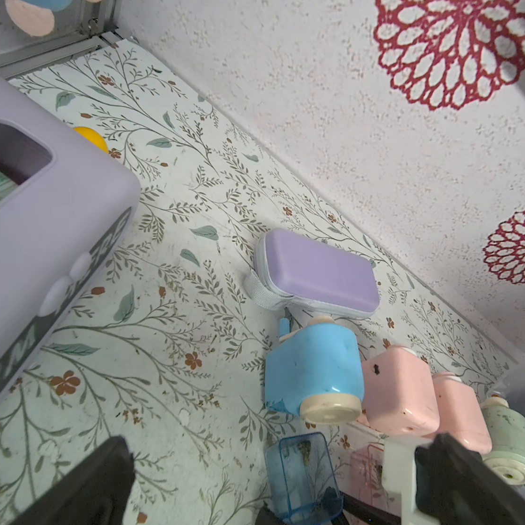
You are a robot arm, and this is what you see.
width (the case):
7.6 cm
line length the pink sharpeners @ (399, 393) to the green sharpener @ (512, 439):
16.7 cm
